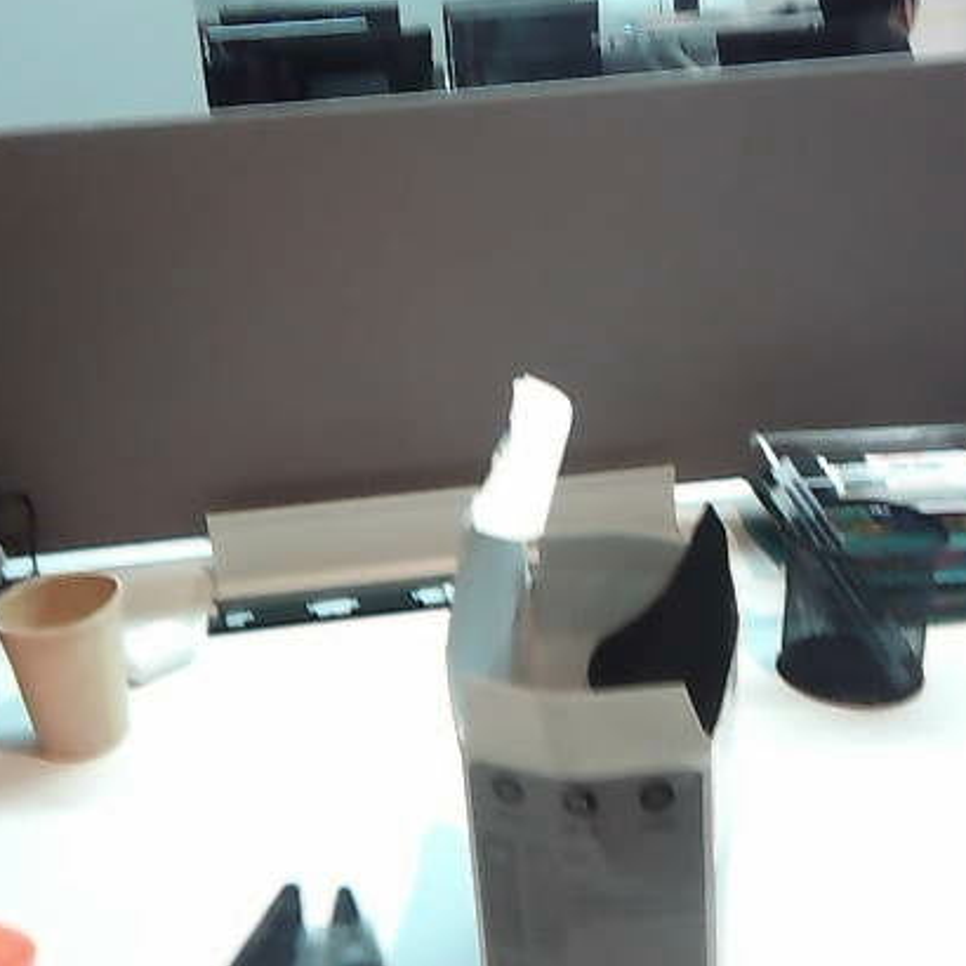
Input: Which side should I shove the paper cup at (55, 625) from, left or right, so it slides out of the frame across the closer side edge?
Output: right
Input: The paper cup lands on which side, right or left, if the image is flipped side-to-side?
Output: right
